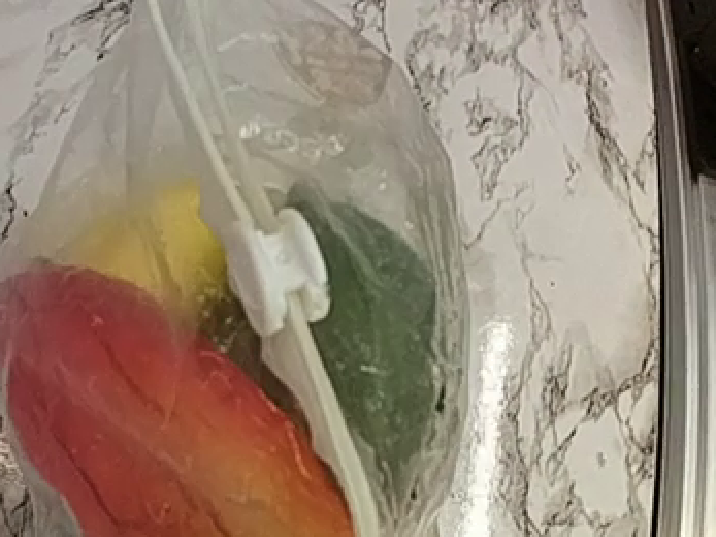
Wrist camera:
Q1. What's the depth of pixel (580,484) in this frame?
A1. About 33.2 cm.

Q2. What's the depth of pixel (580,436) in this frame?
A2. About 34.1 cm.

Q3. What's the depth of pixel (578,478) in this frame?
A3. About 33.3 cm.

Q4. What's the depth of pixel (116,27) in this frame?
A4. About 35.9 cm.

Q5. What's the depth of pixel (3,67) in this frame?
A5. About 33.4 cm.

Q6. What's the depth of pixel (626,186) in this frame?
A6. About 40.8 cm.

